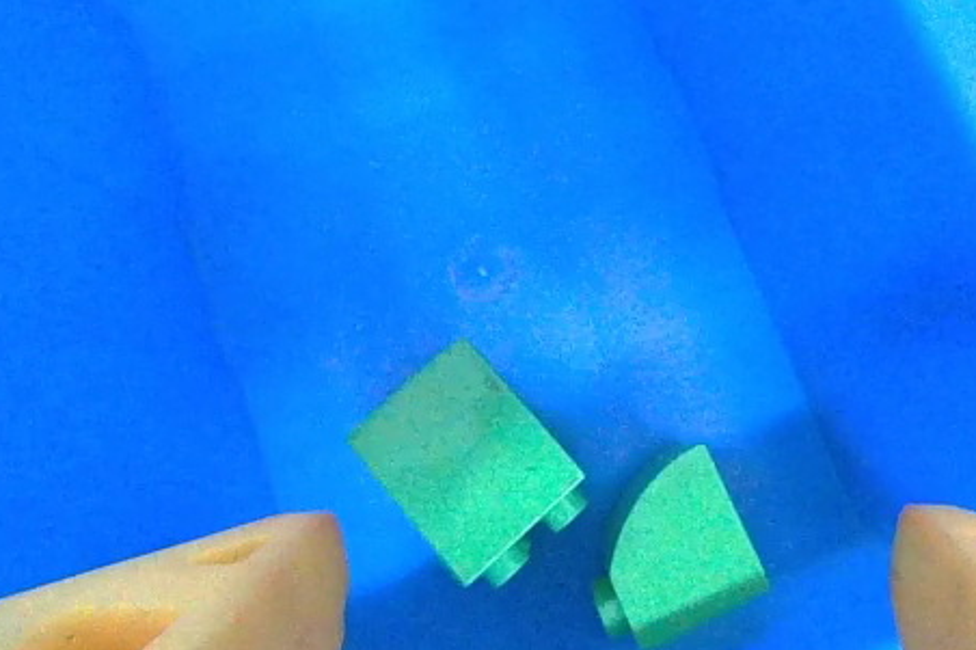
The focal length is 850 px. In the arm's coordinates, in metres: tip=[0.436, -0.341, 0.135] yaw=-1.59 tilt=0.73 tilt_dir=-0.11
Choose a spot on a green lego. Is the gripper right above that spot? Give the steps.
Green lego: at (456, 448)
Spot straight below the gripper: (585, 521)
Error right in the picture ~ -0.025 m
Error up in the picture ~ 0.015 m
Picture right, in the arm's axes = (cos(yaw), sin(yaw)) = (cos(-1.59), sin(-1.59)) = (-0.019, -1.000)
Picture up, in the arm's axes = (-sin(yaw), cos(yaw)) = (1.000, -0.019)
Move = error right * picture right + error up * picture up = -0.025 * (-0.019, -1.000) + 0.015 * (1.000, -0.019) = (0.015, 0.025) m
Goal = tip + move = (0.436, -0.341) + (0.015, 0.025) = (0.451, -0.316) m
Distance to move = sqrt(0.015**2 + 0.025**2) = 0.029 m
Lined up (within 0.02 m)? 0.029 >= 0.02, so no
